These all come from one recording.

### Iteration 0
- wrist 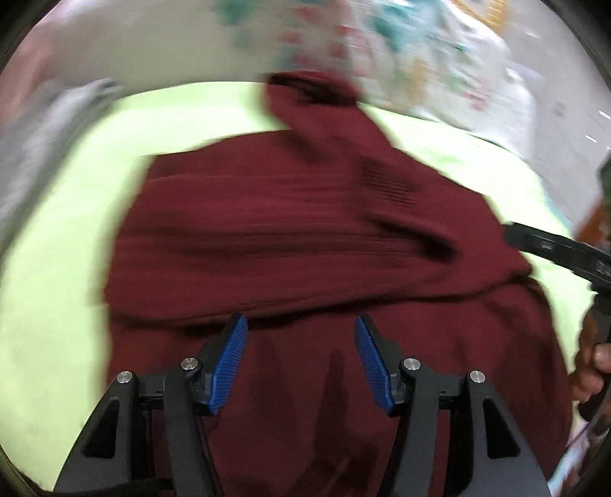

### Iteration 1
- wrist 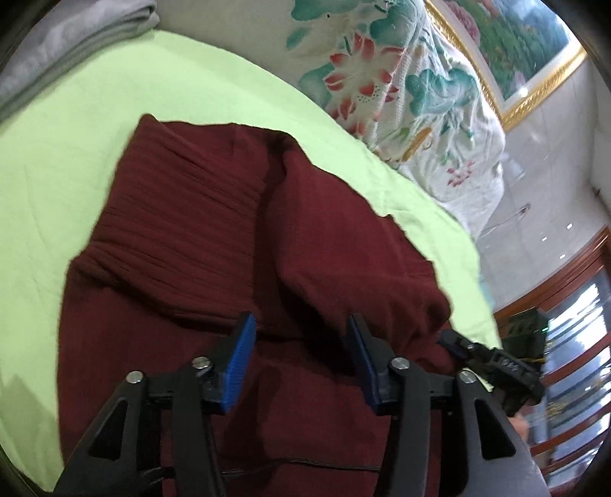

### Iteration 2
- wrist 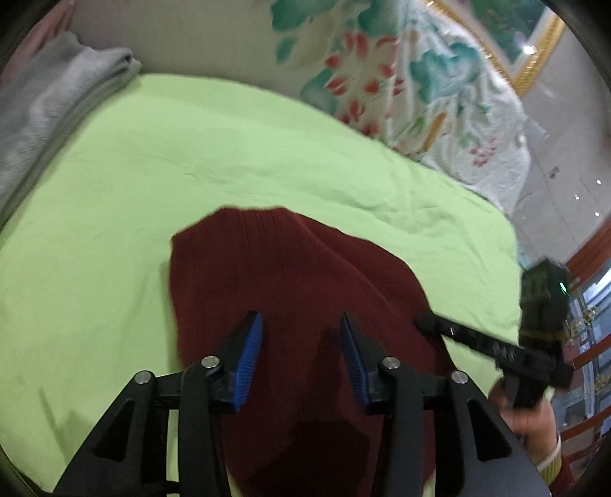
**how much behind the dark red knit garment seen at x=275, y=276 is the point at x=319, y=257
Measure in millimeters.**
22

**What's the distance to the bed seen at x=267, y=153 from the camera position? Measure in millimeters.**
279

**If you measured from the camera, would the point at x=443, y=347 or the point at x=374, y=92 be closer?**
point at x=443, y=347

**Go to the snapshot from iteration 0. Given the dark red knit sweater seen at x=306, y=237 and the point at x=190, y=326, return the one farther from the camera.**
dark red knit sweater seen at x=306, y=237

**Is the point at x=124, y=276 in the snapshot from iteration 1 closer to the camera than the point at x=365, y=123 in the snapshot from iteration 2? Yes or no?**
yes

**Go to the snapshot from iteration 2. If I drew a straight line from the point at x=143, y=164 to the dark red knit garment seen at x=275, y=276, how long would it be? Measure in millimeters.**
200

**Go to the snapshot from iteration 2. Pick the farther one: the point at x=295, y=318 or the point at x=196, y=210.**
point at x=196, y=210

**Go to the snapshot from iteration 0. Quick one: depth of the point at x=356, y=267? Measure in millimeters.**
166

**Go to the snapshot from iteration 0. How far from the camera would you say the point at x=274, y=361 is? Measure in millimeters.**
133

